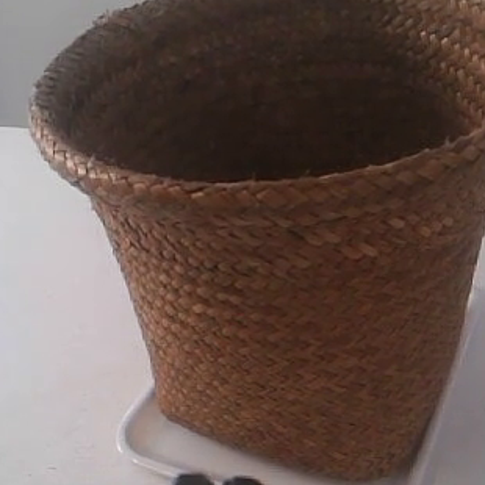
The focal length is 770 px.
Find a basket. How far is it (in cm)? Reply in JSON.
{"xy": [287, 152], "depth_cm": 54.2}
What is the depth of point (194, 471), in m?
0.48
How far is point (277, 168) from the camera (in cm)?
55.0
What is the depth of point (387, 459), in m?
0.45
